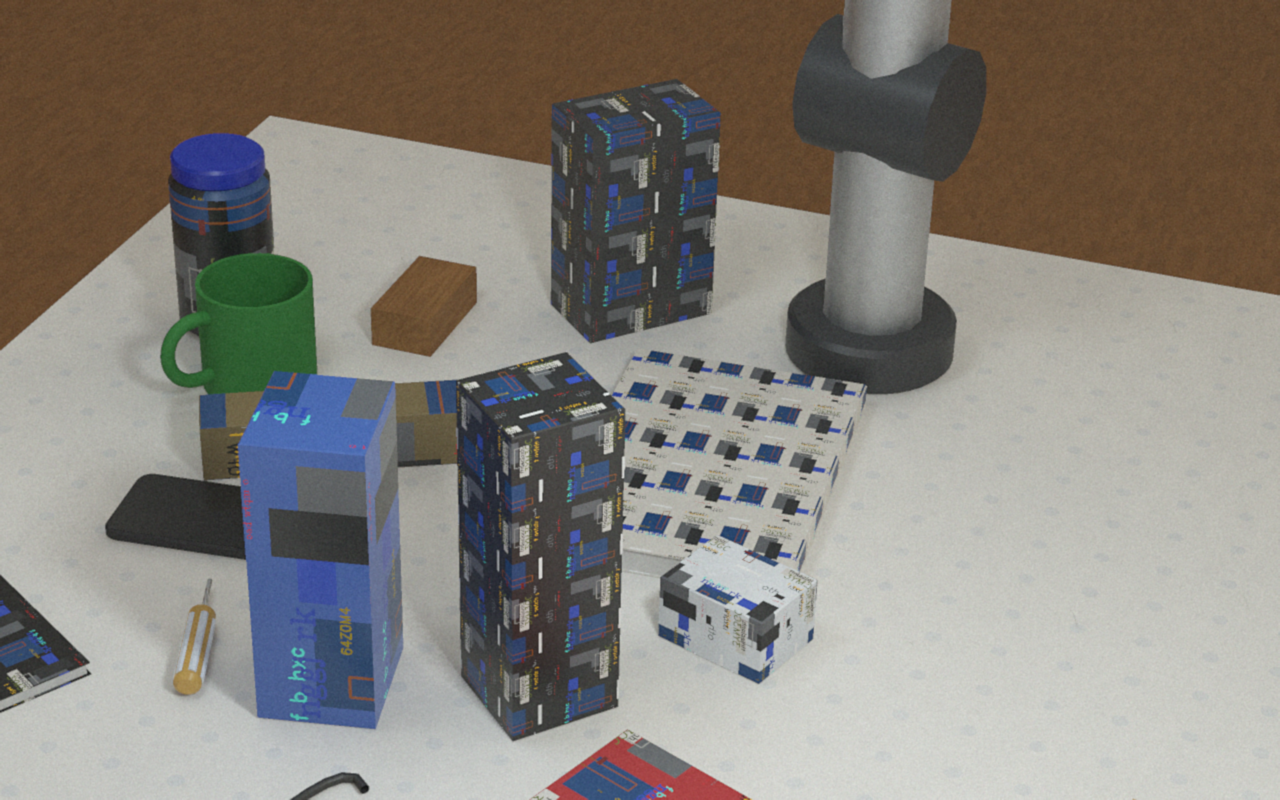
the book at (728,457) z-depth	1.62 m
measured distance the book at (728,457) to the box at (540,542)	0.31 m
depth reading for the surface at (554,786)	1.34 m
line length the screwdriver at (195,646) to the jar at (217,206)	0.38 m
range to the screwdriver at (195,646)	1.44 m
